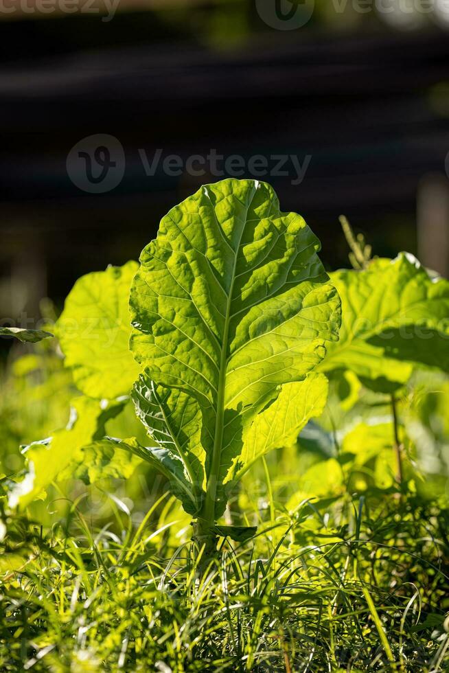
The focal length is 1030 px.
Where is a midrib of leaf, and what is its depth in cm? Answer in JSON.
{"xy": [220, 396], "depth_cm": 84.8}
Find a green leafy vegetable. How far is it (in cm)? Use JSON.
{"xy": [229, 331], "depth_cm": 84.4}
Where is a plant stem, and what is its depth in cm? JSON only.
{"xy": [397, 441], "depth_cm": 102.9}
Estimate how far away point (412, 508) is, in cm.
95.6
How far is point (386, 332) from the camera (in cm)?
100.8
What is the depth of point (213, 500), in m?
0.827
